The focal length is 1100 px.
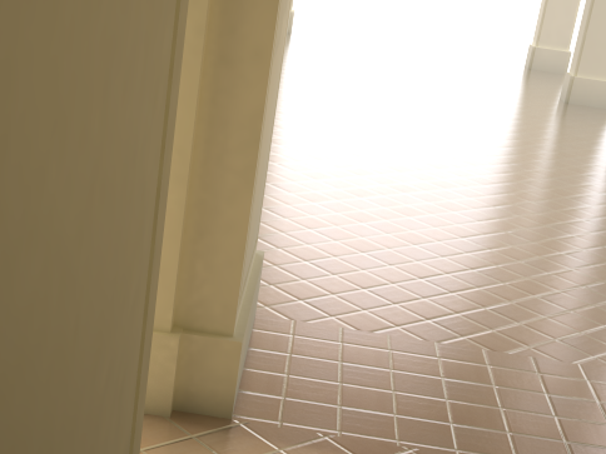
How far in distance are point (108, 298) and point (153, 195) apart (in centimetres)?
33

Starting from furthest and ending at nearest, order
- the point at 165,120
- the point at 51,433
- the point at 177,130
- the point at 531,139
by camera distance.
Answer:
the point at 531,139 → the point at 177,130 → the point at 165,120 → the point at 51,433

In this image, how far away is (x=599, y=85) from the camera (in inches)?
698

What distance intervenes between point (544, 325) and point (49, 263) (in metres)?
6.68

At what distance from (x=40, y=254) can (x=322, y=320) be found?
19.5 ft

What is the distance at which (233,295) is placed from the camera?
5.30 metres

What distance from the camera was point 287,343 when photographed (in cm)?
649

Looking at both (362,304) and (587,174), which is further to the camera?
(587,174)

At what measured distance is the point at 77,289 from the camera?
1.24 meters

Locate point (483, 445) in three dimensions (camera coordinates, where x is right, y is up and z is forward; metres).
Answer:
(0.92, -1.12, 5.57)

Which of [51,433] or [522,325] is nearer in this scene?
[51,433]

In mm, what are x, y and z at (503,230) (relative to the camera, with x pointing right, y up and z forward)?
(1753, -41, 9702)

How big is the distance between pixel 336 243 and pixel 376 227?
72 centimetres

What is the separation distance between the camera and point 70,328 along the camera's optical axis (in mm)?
1239

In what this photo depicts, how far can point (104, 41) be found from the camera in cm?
121

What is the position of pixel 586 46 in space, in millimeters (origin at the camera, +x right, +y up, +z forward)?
(4418, 2795, 17599)

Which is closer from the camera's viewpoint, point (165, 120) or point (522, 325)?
point (165, 120)

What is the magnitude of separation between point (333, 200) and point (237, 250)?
4660 millimetres

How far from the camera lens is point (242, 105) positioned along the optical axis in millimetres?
5040

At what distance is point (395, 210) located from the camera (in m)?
9.82

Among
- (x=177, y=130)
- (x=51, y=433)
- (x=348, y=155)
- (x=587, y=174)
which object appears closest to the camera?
(x=51, y=433)

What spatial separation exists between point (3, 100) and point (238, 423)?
4.67 meters

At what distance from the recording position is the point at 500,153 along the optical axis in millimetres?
13060
